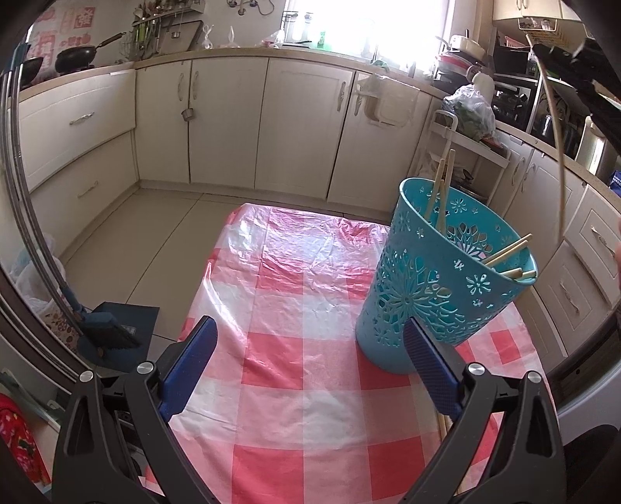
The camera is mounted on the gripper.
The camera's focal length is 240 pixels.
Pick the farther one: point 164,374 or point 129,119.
point 129,119

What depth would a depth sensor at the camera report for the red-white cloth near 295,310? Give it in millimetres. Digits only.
258

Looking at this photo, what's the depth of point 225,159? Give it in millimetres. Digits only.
1083

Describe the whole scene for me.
The photo shows a kitchen with cabinets along the walls, a cluttered counter and a bright window at the back. In the foreground, a perforated basket holding some wooden sticks leans over a table with a shiny covering. Two gripper fingers reach in from the bottom edge.

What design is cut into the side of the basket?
The side of the basket has flower-shaped cut-outs.

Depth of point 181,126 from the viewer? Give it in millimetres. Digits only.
940

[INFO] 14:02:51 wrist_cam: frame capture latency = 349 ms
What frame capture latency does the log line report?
349 ms

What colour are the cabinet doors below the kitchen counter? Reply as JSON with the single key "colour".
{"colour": "white"}

